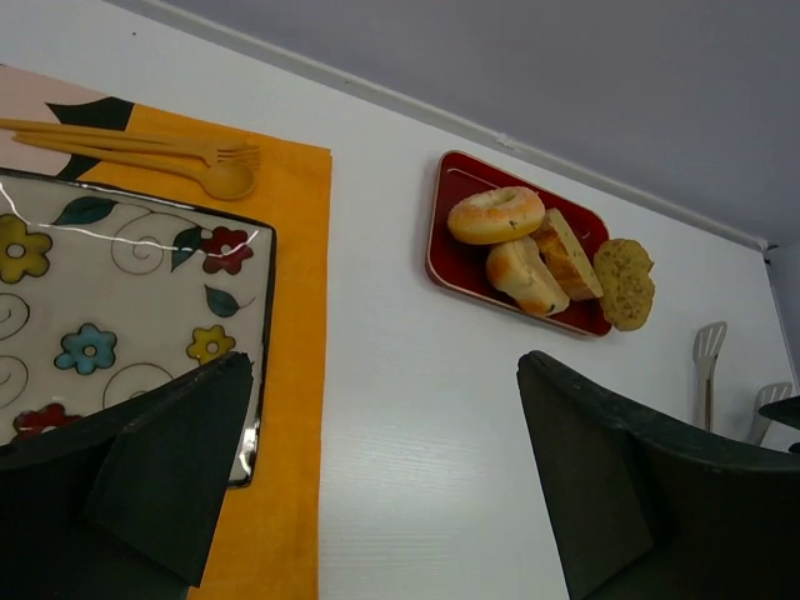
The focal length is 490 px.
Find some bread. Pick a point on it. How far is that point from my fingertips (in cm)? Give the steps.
Where the fingertips would meet: pixel (384, 360), depth ≈ 14.9 cm
Bread: pixel (518, 271), depth ≈ 46.1 cm
Forward = object depth − fingertip depth = 46.1 − 14.9 = 31.2 cm
Right of the fingertips ≈ 11.4 cm
Down from the fingertips ≈ -4.9 cm
Distance = √(forward² + right² + down²) = √(31.2² + 11.4² + (-4.9)²) = 33.6 cm
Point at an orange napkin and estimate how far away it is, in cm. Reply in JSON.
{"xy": [263, 556], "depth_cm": 34.1}
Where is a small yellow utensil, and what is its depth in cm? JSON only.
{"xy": [229, 180], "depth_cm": 41.7}
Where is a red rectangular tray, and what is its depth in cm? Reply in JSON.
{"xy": [454, 263], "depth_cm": 49.1}
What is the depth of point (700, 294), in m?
0.674
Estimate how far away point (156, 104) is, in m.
0.420
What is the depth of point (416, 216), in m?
0.503
